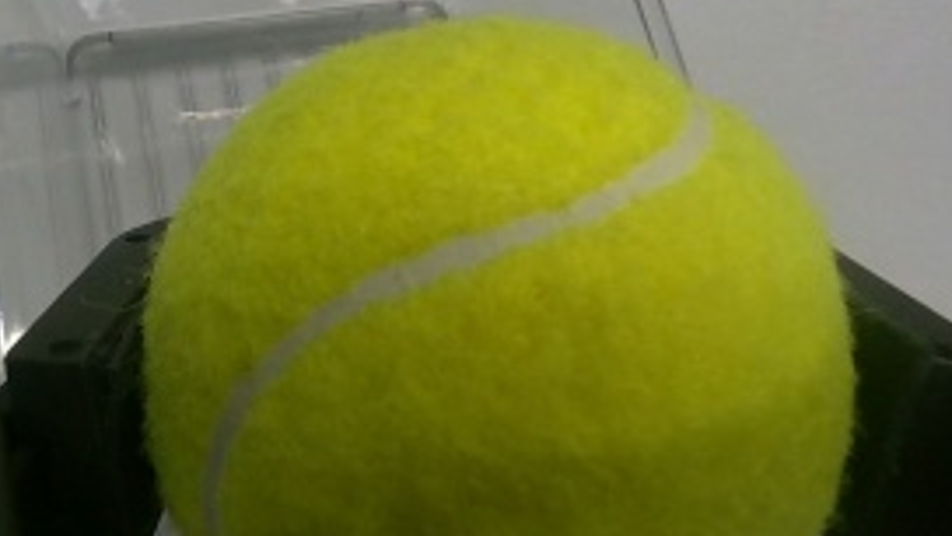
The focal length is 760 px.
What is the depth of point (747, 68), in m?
0.206
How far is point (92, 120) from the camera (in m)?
0.174
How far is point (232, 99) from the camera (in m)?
0.180
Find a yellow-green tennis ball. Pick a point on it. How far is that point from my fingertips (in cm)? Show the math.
Where the fingertips would meet: pixel (446, 269), depth ≈ 11.2 cm
Yellow-green tennis ball: pixel (498, 352), depth ≈ 5.6 cm
Ahead = object depth - fingertip depth = 5.6 - 11.2 = -5.6 cm
Right of the fingertips ≈ -0.1 cm
Down from the fingertips ≈ 0.5 cm
Straight-line distance = √(ahead² + right² + down²) = √((-5.6)² + (-0.1)² + 0.5²) = 5.6 cm
